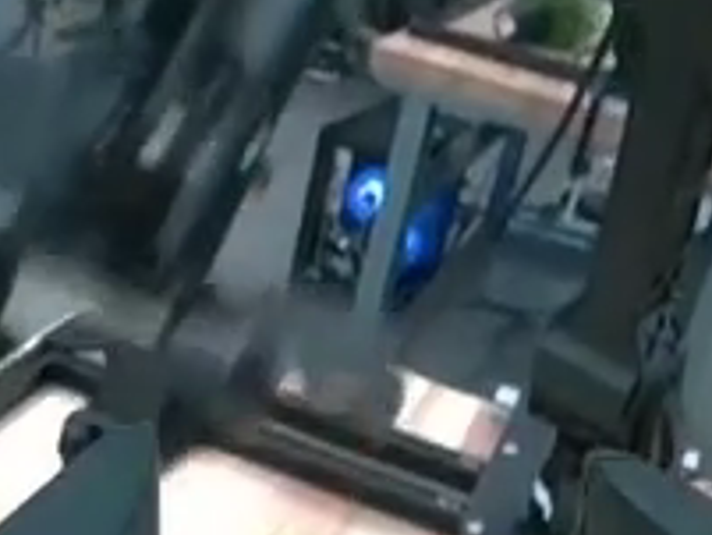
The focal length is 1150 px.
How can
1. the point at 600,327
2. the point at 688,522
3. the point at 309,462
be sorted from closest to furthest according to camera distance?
the point at 688,522, the point at 600,327, the point at 309,462

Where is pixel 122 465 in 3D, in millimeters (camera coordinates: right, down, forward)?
(-20, 17, 98)

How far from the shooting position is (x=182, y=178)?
28.8cm

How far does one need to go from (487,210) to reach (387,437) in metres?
2.16

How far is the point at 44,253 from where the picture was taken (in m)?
0.30

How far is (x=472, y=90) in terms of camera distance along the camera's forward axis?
191.9 cm

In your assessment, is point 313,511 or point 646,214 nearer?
point 646,214

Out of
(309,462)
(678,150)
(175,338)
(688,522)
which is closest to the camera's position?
(688,522)

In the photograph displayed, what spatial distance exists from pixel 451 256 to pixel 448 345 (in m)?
0.36

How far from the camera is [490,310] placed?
2.61 m

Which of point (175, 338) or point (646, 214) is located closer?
point (175, 338)

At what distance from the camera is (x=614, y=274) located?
0.63m

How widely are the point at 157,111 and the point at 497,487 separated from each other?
0.52 meters

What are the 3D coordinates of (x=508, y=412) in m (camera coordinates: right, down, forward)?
(0.112, 0.108, 0.854)

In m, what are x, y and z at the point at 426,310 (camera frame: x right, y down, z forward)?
(0.154, 0.096, 2.561)

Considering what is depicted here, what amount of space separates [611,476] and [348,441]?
2.240 feet

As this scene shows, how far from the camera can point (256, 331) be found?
29.3 cm

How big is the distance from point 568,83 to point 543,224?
45.38 inches

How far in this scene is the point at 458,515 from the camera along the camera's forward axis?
717mm

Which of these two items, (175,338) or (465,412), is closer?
(175,338)

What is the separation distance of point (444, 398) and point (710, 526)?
78.4 cm

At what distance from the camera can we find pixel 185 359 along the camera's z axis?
30.0cm

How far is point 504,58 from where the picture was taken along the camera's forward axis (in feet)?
6.62
